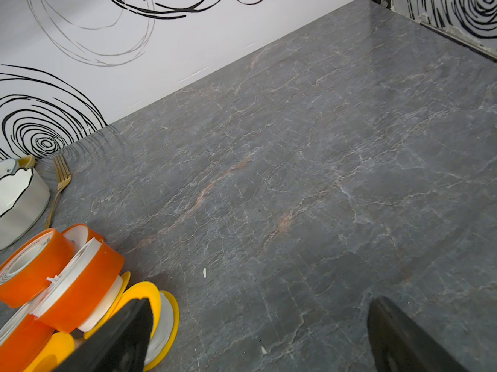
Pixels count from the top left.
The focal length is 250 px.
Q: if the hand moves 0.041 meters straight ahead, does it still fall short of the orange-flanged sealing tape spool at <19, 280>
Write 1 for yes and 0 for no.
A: 1
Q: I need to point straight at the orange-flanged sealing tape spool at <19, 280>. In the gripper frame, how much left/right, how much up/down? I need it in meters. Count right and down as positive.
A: -0.224, 0.106
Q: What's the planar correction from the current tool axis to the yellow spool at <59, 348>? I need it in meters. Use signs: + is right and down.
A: -0.171, 0.138
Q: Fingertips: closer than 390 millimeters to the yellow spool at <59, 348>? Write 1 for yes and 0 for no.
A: 1
